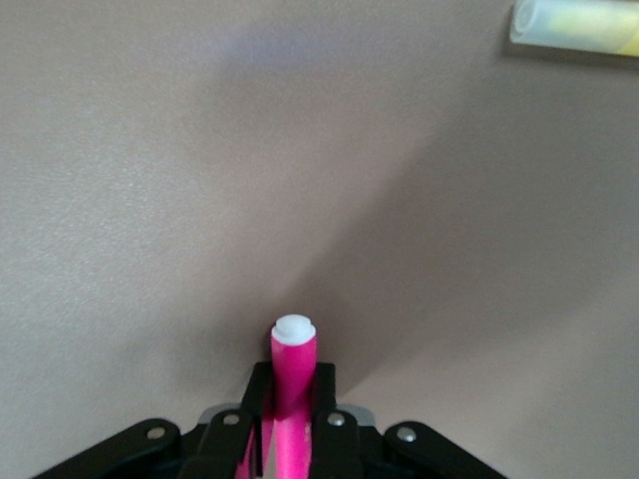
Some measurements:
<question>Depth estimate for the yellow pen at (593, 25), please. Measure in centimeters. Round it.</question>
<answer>13 cm</answer>
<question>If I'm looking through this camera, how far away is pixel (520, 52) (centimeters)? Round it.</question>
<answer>14 cm</answer>
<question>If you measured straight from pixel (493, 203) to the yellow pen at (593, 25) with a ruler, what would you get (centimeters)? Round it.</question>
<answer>6 cm</answer>
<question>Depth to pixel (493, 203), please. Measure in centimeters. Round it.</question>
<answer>15 cm</answer>
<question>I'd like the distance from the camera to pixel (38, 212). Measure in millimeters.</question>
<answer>140 mm</answer>
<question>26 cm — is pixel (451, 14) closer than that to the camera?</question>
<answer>Yes</answer>
